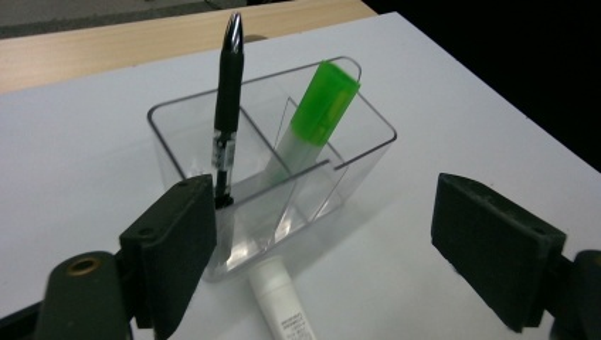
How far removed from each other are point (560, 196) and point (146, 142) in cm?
41.5

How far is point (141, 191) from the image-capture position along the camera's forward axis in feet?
0.72

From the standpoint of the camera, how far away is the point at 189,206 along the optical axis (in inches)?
3.05

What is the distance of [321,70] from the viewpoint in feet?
0.51

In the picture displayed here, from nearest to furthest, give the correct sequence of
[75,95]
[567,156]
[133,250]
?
1. [133,250]
2. [75,95]
3. [567,156]

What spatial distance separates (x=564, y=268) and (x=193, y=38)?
39.2cm

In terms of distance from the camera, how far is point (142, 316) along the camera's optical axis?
67 millimetres

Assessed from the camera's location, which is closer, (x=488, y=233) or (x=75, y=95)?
(x=488, y=233)

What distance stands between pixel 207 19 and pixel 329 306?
0.37 m

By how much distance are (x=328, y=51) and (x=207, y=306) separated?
0.31 meters

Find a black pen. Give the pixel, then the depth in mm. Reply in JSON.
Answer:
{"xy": [228, 99], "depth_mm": 145}

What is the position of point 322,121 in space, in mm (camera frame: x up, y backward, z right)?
(26, -164, 12)

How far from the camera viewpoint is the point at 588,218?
319mm

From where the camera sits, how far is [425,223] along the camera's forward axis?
10.47 inches

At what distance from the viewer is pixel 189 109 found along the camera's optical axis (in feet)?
0.48

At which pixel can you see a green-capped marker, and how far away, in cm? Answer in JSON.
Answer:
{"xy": [319, 106], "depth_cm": 16.0}

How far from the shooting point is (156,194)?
0.22 metres

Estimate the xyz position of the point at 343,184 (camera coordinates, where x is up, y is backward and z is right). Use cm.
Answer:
(-0.9, -19.9, 2.8)

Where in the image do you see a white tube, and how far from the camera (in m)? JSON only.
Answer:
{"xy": [284, 313], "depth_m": 0.176}

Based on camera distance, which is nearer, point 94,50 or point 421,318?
point 421,318

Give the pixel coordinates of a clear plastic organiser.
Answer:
(274, 186)
